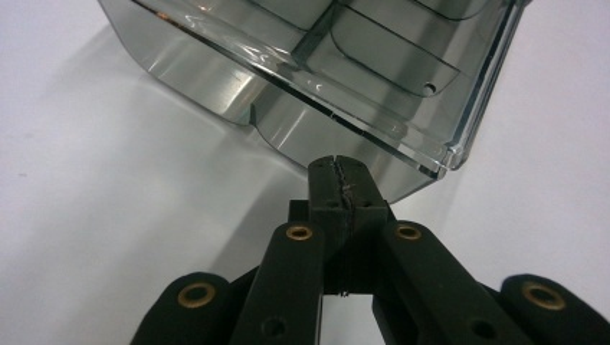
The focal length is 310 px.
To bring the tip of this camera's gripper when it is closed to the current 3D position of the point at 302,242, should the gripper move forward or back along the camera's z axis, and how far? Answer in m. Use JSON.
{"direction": "back", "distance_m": 0.045}

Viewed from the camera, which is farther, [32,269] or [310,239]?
[32,269]

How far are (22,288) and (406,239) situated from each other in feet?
0.39

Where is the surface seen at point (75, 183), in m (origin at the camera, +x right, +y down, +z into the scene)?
(-0.084, 0.004, 0.114)

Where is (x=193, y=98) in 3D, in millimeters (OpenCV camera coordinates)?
(-46, -31, 128)

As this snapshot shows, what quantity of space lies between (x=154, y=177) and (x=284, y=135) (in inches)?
2.05

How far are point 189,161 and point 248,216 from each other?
32mm

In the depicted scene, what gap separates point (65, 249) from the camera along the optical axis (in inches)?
4.17

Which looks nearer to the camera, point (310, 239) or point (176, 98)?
point (310, 239)

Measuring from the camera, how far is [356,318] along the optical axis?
11.3cm

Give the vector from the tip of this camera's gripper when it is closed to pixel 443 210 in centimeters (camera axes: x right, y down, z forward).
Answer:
(5.0, 0.9, 2.0)

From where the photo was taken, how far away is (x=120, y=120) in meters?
0.12

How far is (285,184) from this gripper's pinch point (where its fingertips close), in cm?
2.1

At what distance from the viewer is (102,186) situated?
115 millimetres

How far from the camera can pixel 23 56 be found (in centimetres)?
12.7

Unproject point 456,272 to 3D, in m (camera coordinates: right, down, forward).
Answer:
(0.029, 0.019, 0.059)

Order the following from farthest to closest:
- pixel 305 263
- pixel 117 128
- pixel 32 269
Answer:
pixel 117 128 > pixel 32 269 > pixel 305 263

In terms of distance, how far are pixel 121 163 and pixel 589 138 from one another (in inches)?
8.77

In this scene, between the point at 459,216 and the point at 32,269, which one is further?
the point at 459,216

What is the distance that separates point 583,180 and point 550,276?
0.182 ft

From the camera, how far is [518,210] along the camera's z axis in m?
0.14

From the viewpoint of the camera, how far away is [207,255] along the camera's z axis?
11.3 cm

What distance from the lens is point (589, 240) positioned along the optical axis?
0.461 ft

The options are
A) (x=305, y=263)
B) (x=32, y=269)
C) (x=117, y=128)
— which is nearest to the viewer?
(x=305, y=263)

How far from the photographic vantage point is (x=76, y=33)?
0.442 feet

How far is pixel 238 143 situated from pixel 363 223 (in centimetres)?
7.2

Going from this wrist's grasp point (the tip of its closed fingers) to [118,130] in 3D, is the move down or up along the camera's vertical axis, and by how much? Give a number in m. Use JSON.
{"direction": "up", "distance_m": 0.024}
